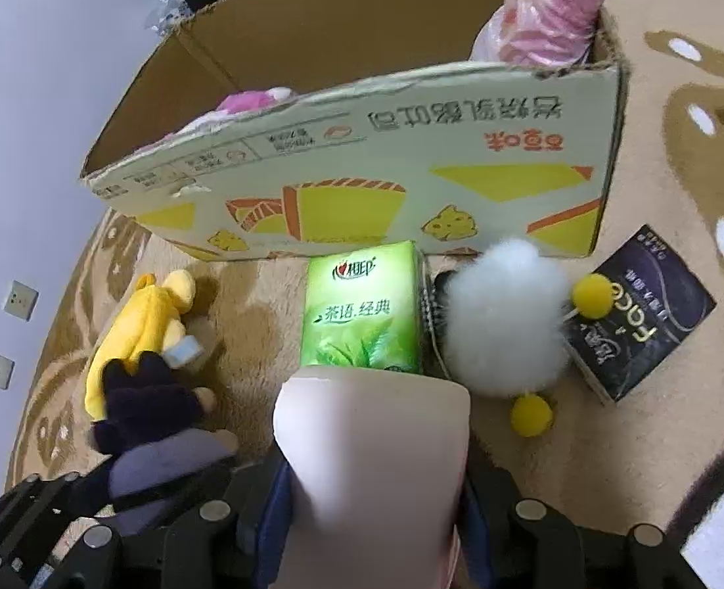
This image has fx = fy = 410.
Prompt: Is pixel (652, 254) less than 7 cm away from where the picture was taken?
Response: nope

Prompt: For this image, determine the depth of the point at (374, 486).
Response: 8.5 cm, roughly.

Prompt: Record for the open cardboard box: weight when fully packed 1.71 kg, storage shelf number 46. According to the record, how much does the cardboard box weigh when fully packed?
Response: The box weighs 1.71 kg when fully packed.

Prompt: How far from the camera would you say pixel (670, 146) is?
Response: The camera is 16.7 cm from pixel (670, 146).

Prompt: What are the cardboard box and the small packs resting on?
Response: A tan and brown patterned blanket

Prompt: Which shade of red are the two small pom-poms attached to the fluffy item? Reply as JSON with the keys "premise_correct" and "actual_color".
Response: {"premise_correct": false, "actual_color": "yellow"}

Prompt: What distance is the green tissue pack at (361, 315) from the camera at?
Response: 16.8 cm.

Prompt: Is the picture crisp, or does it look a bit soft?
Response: A bit soft

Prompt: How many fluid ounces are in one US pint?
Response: 16 fluid ounces

